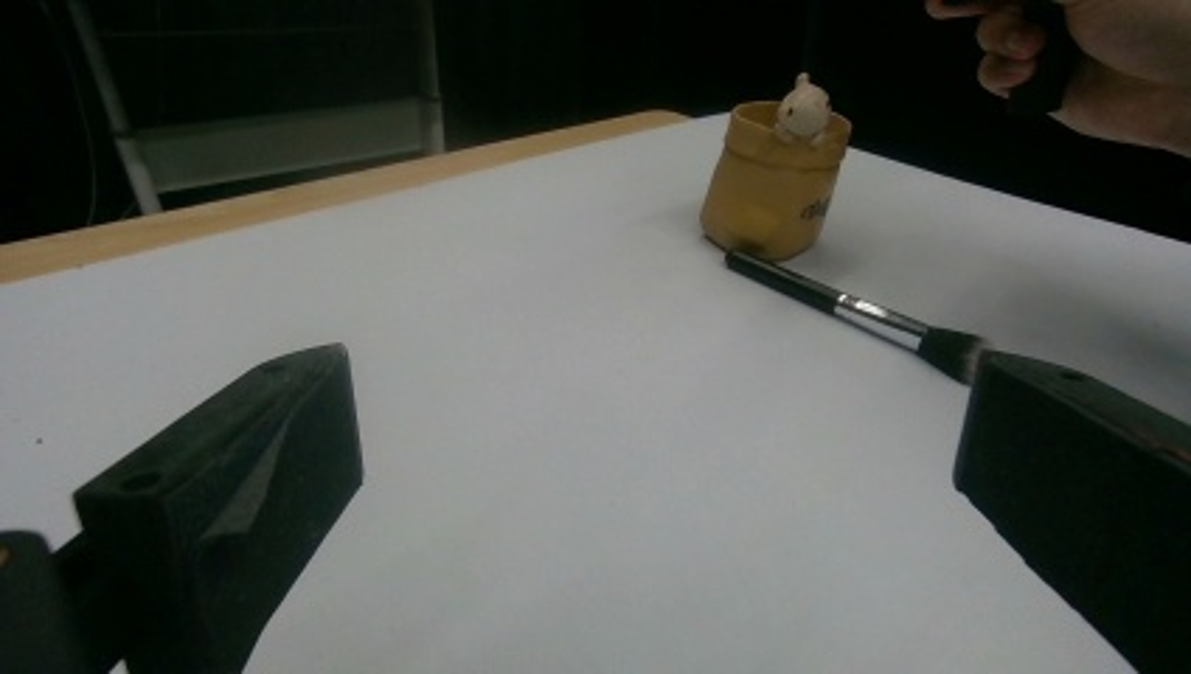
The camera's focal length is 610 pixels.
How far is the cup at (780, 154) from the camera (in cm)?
32.9
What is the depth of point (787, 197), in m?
0.35
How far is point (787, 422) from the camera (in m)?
0.26
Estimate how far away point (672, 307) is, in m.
0.33
